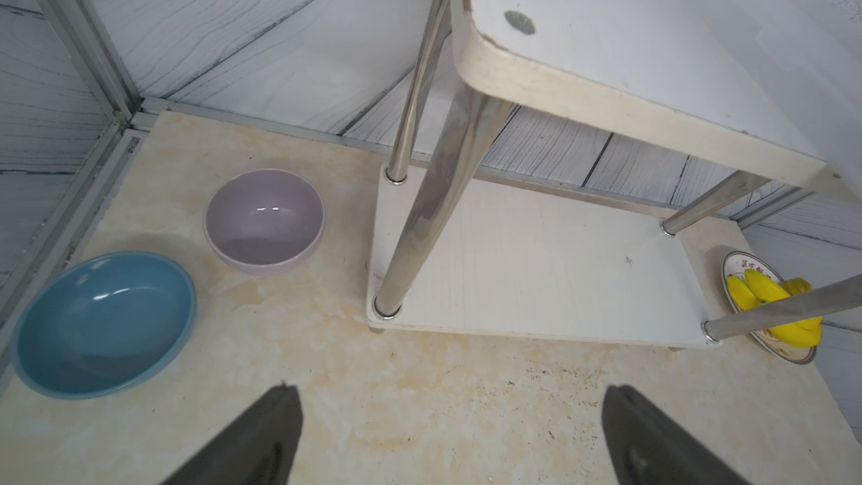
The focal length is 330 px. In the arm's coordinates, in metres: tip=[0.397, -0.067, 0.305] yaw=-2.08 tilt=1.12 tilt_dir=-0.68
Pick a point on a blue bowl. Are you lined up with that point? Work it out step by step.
Blue bowl: at (103, 329)
Where the gripper would land, going straight down: (345, 440)
Offset right in the picture ≈ -0.226 m
Offset up in the picture ≈ 0.077 m
Picture right, in the arm's axes = (cos(yaw), sin(yaw)) = (cos(-2.08), sin(-2.08)) = (-0.487, -0.873)
Picture up, in the arm's axes = (-sin(yaw), cos(yaw)) = (0.873, -0.487)
Move = offset right × picture right + offset up × picture up = -0.226 × (-0.487, -0.873) + 0.077 × (0.873, -0.487) = (0.177, 0.160) m
New position = tip + move = (0.397, -0.067) + (0.177, 0.160) = (0.574, 0.093) m
Length of the move = √(0.177² + 0.160²) = 0.239 m
Lined up (within 0.02 m)? 0.239 ≥ 0.02, so no
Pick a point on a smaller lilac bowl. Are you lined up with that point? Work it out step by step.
Smaller lilac bowl: at (262, 219)
Where the gripper would land, going straight down: (345, 440)
Offset right in the picture ≈ -0.128 m
Offset up in the picture ≈ 0.198 m
Picture right, in the arm's axes = (cos(yaw), sin(yaw)) = (cos(-2.08), sin(-2.08)) = (-0.487, -0.873)
Picture up, in the arm's axes = (-sin(yaw), cos(yaw)) = (0.873, -0.487)
Move = offset right × picture right + offset up × picture up = -0.128 × (-0.487, -0.873) + 0.198 × (0.873, -0.487) = (0.235, 0.015) m
New position = tip + move = (0.397, -0.067) + (0.235, 0.015) = (0.632, -0.052) m
Length of the move = √(0.235² + 0.015²) = 0.235 m
Lined up (within 0.02 m)? 0.235 ≥ 0.02, so no
